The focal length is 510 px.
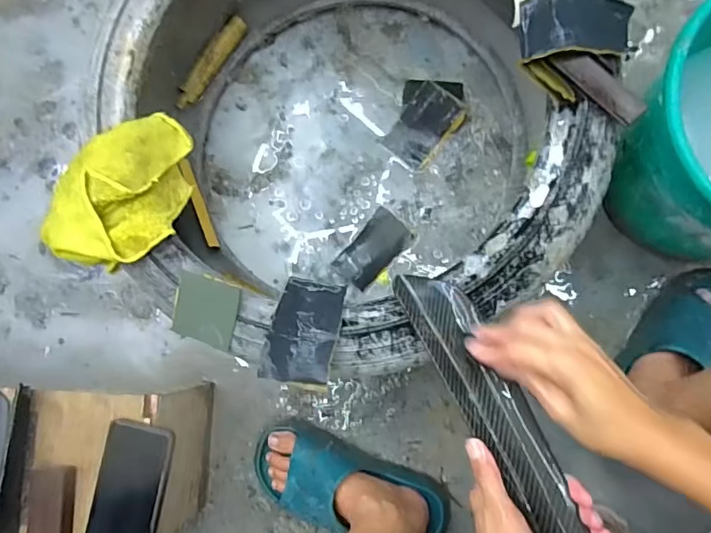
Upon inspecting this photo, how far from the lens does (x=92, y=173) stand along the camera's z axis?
0.514 m

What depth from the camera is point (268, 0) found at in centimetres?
74.5

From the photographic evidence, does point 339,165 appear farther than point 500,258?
Yes

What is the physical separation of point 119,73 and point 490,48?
497mm

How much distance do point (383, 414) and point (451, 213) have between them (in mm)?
300

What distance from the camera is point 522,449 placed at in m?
0.437

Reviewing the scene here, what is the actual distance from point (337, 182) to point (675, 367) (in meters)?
0.491

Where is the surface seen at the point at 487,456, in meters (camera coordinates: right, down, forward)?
(0.107, 0.155, 0.421)

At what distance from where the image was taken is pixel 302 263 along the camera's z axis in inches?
29.36

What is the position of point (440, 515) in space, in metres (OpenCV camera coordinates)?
(0.108, 0.318, 0.656)

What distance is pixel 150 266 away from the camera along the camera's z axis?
53.2 cm

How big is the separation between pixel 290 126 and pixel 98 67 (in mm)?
285

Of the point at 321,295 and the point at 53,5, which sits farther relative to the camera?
the point at 53,5

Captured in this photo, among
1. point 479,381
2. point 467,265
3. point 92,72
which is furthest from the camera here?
point 92,72

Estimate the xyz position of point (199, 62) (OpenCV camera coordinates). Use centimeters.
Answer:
(-23.3, -30.4, 74.5)

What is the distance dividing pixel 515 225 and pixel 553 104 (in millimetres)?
125

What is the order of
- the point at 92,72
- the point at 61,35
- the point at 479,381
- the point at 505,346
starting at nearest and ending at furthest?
the point at 505,346
the point at 479,381
the point at 92,72
the point at 61,35

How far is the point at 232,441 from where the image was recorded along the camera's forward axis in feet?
2.427

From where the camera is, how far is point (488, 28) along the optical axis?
72.1 centimetres

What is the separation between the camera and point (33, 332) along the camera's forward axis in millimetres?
781

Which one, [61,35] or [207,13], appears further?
[61,35]

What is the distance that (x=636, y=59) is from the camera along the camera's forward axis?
28.48 inches

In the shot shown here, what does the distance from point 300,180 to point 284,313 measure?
307 millimetres
